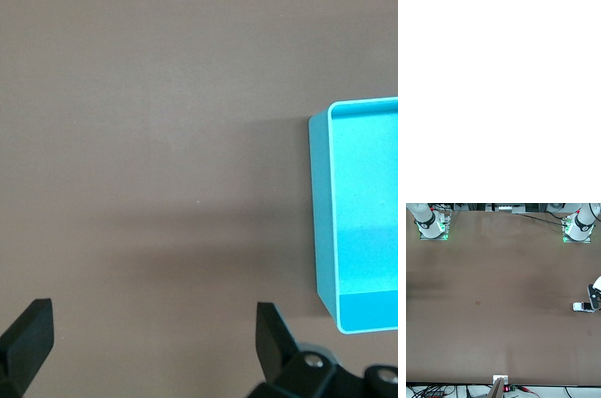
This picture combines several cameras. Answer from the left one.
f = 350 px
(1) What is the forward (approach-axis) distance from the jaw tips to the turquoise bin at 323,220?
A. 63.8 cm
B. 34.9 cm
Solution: B. 34.9 cm
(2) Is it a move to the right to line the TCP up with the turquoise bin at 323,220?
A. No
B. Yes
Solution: B. Yes
